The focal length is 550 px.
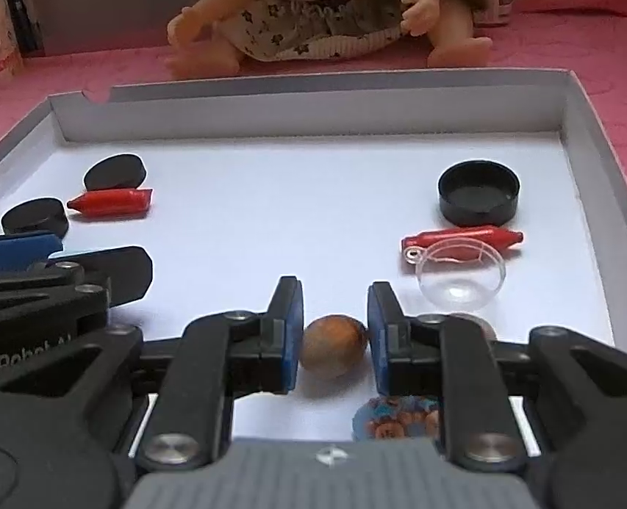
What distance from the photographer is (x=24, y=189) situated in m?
0.283

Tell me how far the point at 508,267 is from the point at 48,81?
1.326 ft

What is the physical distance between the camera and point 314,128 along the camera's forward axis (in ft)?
0.900

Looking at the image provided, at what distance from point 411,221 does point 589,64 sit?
0.603ft

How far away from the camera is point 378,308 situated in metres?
0.124

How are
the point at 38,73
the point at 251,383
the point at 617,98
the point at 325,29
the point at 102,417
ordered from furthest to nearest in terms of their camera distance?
the point at 38,73
the point at 325,29
the point at 617,98
the point at 251,383
the point at 102,417

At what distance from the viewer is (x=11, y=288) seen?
112mm

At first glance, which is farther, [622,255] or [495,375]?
[622,255]

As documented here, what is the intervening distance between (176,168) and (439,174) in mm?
133

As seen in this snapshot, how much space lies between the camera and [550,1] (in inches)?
14.07

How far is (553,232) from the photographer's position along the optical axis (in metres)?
0.202

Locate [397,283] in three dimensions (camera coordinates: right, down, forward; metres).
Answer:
(0.030, 0.011, 0.199)

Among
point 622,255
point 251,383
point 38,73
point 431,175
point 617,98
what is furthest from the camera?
point 38,73

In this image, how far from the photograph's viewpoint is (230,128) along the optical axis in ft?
0.935

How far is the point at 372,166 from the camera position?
251mm

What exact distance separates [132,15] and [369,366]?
0.401 m

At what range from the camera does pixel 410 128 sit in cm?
26.3

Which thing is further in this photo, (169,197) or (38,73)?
(38,73)

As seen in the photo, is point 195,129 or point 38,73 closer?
point 195,129

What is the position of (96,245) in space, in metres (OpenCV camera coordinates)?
(-0.100, -0.002, 0.240)

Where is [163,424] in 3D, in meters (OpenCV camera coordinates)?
(-0.019, 0.022, 0.066)

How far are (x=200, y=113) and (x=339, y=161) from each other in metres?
0.084

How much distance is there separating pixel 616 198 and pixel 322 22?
0.248 m
